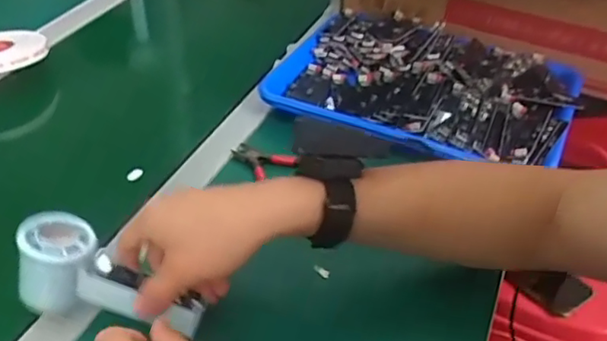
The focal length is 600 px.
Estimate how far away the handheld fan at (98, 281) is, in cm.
47.6
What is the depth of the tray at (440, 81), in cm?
72.4
